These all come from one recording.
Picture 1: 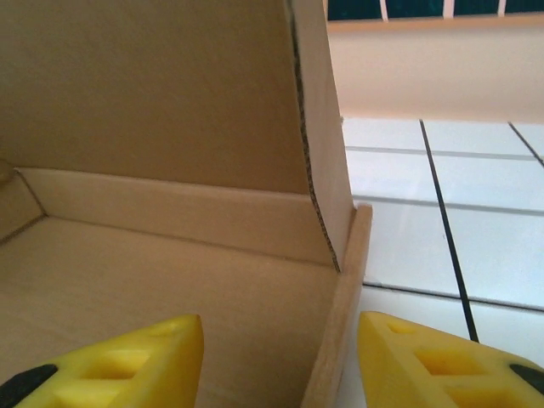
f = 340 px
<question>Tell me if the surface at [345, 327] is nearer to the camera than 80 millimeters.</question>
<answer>no</answer>
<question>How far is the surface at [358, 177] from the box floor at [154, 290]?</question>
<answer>205 millimeters</answer>
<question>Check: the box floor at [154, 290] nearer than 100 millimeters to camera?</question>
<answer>no</answer>
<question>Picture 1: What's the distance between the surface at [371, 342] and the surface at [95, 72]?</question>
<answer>155 millimeters</answer>
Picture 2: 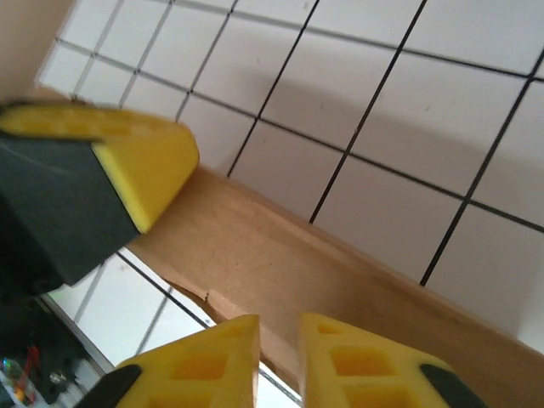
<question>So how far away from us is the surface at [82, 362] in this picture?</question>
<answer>366 millimeters</answer>
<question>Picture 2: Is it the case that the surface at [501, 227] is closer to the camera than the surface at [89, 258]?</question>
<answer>no</answer>
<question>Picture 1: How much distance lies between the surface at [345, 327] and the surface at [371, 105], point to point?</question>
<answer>398 millimeters</answer>
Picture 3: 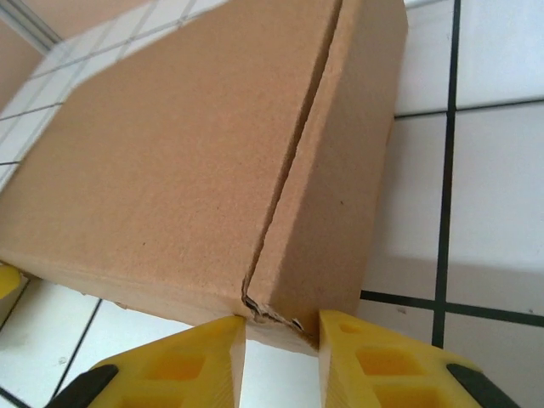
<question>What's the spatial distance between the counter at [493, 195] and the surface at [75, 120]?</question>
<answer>271 millimeters</answer>
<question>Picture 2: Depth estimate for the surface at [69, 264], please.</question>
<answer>117 millimeters</answer>
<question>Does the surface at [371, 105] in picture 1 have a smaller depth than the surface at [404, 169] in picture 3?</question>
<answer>no</answer>
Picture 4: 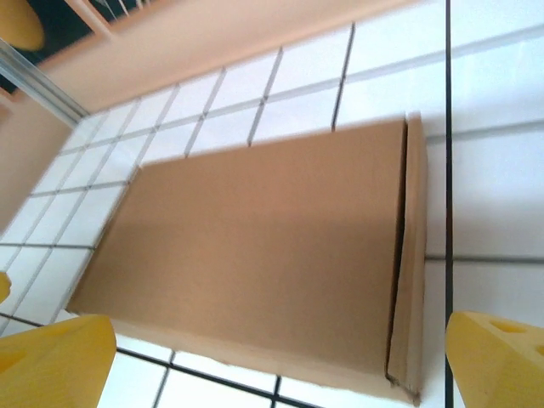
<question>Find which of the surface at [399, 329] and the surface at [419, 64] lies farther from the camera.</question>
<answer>the surface at [419, 64]</answer>
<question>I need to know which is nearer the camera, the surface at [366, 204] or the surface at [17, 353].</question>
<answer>the surface at [17, 353]</answer>
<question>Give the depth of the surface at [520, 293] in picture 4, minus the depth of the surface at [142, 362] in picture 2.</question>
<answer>116 millimeters</answer>
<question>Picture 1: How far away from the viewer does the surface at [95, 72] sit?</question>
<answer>149 millimeters</answer>
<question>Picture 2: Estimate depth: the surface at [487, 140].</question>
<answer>247 millimeters</answer>
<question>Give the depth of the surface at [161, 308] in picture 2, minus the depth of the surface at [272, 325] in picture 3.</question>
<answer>249 millimeters</answer>
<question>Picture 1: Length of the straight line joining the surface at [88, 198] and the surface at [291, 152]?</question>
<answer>179 millimeters</answer>
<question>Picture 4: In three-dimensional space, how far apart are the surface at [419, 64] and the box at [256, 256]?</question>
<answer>240 millimeters</answer>
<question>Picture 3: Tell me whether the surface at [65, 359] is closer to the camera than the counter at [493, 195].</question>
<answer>no</answer>
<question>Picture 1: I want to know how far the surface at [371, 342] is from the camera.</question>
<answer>80 millimeters</answer>
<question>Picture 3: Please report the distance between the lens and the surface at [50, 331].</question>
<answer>226 millimeters</answer>
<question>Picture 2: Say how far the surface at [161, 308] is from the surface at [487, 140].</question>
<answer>325 millimeters</answer>
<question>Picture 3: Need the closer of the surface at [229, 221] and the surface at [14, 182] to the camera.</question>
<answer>the surface at [229, 221]</answer>
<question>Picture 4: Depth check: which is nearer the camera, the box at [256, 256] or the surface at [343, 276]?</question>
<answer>the surface at [343, 276]</answer>
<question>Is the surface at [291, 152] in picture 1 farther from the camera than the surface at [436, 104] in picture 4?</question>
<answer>no</answer>
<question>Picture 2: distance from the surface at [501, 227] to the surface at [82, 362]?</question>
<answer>423 millimeters</answer>
